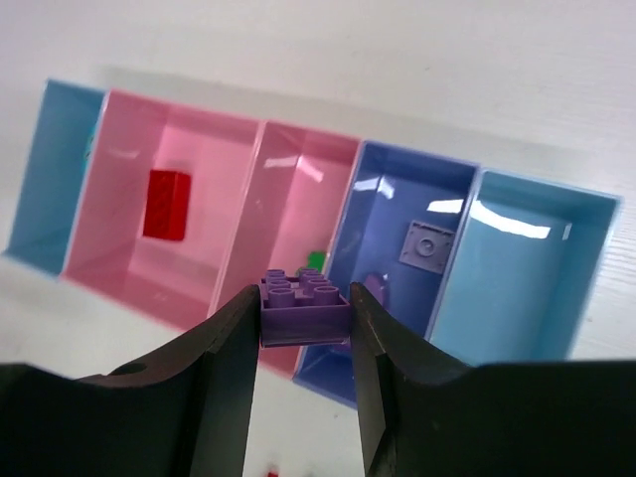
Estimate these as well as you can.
Input: Estimate the true distance between point (499, 94) and point (562, 171). [millimeters] A rough figure will do. Say it as you would aloud.
Output: Seventy-four millimetres.
Input: Is point (21, 388) further back in the scene than point (499, 94)? (yes/no)
Output: No.
Input: How far away does point (162, 187) sit from the point where this was shot (millimeters)? A rough figure will do. Say it as you would aloud.
Output: Three hundred sixty millimetres.
Input: Depth estimate for point (79, 181), please. [millimeters] A rough figure will do. Say it as you would aloud.
Output: Three hundred ninety-nine millimetres.
Input: What's the distance to point (562, 171) from the camera position (millimeters)? A rough figure will do. Say it as you would aloud.
Output: Two hundred eighty-one millimetres.
